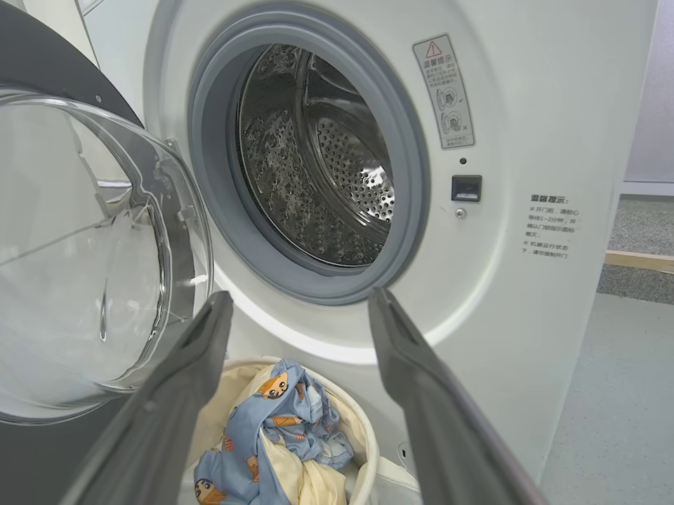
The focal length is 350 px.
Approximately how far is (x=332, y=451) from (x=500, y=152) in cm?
40.4

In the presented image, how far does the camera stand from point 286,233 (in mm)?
572

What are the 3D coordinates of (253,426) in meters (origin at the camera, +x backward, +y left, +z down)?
(-0.407, 0.101, 0.211)

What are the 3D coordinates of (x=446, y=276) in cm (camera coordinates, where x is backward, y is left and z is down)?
(-35.2, -10.7, 2.4)

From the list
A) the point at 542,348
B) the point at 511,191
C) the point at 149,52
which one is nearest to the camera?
the point at 511,191

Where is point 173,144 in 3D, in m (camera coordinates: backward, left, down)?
(-0.473, 0.237, -0.156)

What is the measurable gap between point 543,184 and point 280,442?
384 millimetres

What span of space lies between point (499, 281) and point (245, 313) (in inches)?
15.54

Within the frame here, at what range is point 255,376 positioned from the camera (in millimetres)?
518

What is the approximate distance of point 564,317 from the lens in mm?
289

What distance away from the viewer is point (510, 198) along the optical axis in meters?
0.273

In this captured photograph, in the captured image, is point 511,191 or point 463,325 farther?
point 463,325

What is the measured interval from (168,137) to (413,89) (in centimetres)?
36.4

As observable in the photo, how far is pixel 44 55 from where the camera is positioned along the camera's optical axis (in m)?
0.283

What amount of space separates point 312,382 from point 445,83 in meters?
0.387

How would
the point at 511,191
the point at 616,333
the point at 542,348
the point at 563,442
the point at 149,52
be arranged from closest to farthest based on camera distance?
1. the point at 511,191
2. the point at 542,348
3. the point at 149,52
4. the point at 563,442
5. the point at 616,333

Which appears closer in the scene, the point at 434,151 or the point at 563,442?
the point at 434,151

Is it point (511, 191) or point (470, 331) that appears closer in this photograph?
point (511, 191)

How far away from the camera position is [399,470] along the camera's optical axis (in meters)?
0.398

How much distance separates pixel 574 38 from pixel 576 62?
0.013m

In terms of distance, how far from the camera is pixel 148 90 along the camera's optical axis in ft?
1.435

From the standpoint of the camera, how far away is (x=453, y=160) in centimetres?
29.6

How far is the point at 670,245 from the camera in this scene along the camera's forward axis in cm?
86.4
